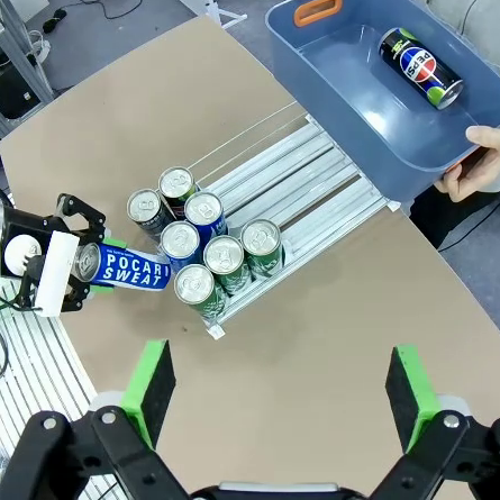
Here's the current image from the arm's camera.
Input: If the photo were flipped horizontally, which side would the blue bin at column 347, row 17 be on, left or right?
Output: left
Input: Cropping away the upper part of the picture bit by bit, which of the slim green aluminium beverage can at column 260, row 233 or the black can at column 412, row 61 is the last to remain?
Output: the slim green aluminium beverage can
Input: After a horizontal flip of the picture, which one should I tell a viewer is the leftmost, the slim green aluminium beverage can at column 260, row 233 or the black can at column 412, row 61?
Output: the black can
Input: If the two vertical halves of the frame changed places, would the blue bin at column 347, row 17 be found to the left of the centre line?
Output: yes
